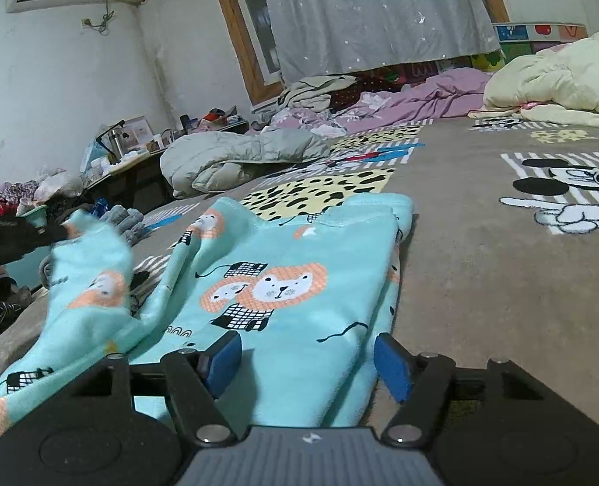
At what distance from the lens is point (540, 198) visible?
25.5 cm

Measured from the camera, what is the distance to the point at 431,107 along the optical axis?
1.06 m

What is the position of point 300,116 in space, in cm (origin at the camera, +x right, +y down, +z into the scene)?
(0.3, -55.1, 134.3)

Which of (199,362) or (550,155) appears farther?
(550,155)

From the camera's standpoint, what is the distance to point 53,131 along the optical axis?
1383mm

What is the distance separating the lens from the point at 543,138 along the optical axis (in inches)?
17.91

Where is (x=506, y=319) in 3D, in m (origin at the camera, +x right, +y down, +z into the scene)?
(0.109, 0.039, 0.143)

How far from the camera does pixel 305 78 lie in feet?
4.86

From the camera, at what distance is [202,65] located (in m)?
1.89

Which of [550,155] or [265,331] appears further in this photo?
[550,155]

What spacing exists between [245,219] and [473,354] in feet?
0.84

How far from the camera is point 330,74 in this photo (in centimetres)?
148.7

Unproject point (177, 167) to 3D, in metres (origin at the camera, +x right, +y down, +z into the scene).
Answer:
(-0.348, -0.219, 0.869)

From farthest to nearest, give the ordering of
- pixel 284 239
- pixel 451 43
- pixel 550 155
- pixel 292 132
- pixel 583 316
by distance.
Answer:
pixel 451 43 → pixel 292 132 → pixel 550 155 → pixel 284 239 → pixel 583 316

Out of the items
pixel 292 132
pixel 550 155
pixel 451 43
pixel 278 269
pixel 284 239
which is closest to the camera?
pixel 278 269

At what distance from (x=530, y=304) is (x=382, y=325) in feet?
0.28

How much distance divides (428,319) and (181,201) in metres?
0.88

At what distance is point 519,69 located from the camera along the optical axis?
721 mm

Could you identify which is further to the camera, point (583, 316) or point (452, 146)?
point (452, 146)

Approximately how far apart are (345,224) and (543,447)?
23.1cm

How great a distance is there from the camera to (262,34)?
166.3 cm

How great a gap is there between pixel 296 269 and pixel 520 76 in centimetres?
96.0

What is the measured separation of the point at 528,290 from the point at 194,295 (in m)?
0.24
